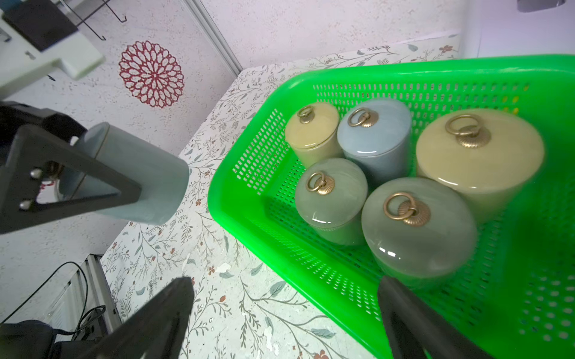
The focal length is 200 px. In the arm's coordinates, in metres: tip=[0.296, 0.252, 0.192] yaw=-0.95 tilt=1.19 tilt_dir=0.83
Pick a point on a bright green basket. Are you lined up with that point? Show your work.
Bright green basket: at (506, 301)
Spot straight below the gripper: (336, 312)
Offset right in the picture ≈ 0.127 m
Offset up in the picture ≈ 0.010 m
Picture right, in the arm's axes = (cos(yaw), sin(yaw)) = (cos(-0.95), sin(-0.95)) = (0.582, -0.813)
Picture up, in the arm's axes = (-sin(yaw), cos(yaw)) = (0.813, 0.582)
Move = offset right * picture right + offset up * picture up = 0.127 * (0.582, -0.813) + 0.010 * (0.813, 0.582) = (0.082, -0.097) m
Goal = tip + move = (0.296, 0.252) + (0.082, -0.097) = (0.378, 0.155) m
Distance to move = sqrt(0.082^2 + (-0.097)^2) = 0.127 m
Lined up (within 0.02 m)? 0.127 >= 0.02, so no
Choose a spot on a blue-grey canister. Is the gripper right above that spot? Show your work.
Blue-grey canister: at (374, 130)
Spot straight below the gripper: (336, 312)
Offset right in the picture ≈ 0.069 m
Offset up in the picture ≈ 0.156 m
Picture right, in the arm's axes = (cos(yaw), sin(yaw)) = (cos(-0.95), sin(-0.95)) = (0.582, -0.813)
Picture up, in the arm's axes = (-sin(yaw), cos(yaw)) = (0.813, 0.582)
Move = offset right * picture right + offset up * picture up = 0.069 * (0.582, -0.813) + 0.156 * (0.813, 0.582) = (0.167, 0.035) m
Goal = tip + move = (0.296, 0.252) + (0.167, 0.035) = (0.463, 0.287) m
Distance to move = sqrt(0.167^2 + 0.035^2) = 0.171 m
Lined up (within 0.02 m)? 0.171 >= 0.02, so no
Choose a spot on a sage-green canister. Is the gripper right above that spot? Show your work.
Sage-green canister: at (418, 222)
Spot straight below the gripper: (336, 312)
Offset right in the picture ≈ 0.073 m
Offset up in the picture ≈ 0.051 m
Picture right, in the arm's axes = (cos(yaw), sin(yaw)) = (cos(-0.95), sin(-0.95)) = (0.582, -0.813)
Picture up, in the arm's axes = (-sin(yaw), cos(yaw)) = (0.813, 0.582)
Move = offset right * picture right + offset up * picture up = 0.073 * (0.582, -0.813) + 0.051 * (0.813, 0.582) = (0.084, -0.030) m
Goal = tip + move = (0.296, 0.252) + (0.084, -0.030) = (0.380, 0.222) m
Distance to move = sqrt(0.084^2 + (-0.030)^2) = 0.089 m
Lined up (within 0.02 m)? 0.089 >= 0.02, so no
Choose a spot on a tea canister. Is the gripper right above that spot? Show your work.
Tea canister: at (332, 185)
Spot straight below the gripper: (336, 312)
Offset right in the picture ≈ 0.013 m
Offset up in the picture ≈ 0.104 m
Picture right, in the arm's axes = (cos(yaw), sin(yaw)) = (cos(-0.95), sin(-0.95)) = (0.582, -0.813)
Picture up, in the arm's axes = (-sin(yaw), cos(yaw)) = (0.813, 0.582)
Move = offset right * picture right + offset up * picture up = 0.013 * (0.582, -0.813) + 0.104 * (0.813, 0.582) = (0.092, 0.050) m
Goal = tip + move = (0.296, 0.252) + (0.092, 0.050) = (0.388, 0.302) m
Distance to move = sqrt(0.092^2 + 0.050^2) = 0.105 m
Lined up (within 0.02 m)? 0.105 >= 0.02, so no
